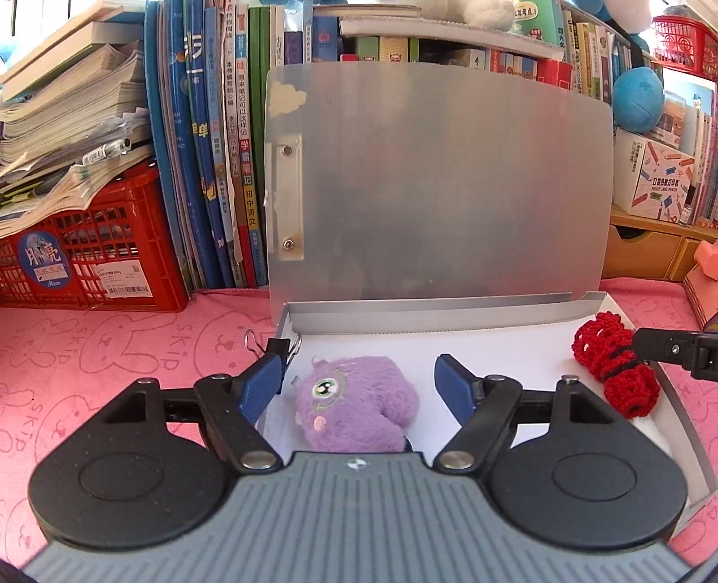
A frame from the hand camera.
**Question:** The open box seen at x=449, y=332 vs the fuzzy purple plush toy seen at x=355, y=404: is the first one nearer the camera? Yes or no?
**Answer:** No

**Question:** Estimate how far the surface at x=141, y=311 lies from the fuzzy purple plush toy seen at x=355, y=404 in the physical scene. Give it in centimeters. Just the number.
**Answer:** 24.3

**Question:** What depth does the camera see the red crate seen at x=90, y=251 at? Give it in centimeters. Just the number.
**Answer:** 25.2

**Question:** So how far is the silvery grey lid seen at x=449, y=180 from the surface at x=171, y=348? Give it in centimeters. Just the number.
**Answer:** 26.8

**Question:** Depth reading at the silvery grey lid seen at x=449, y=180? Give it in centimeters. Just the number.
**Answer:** 25.4

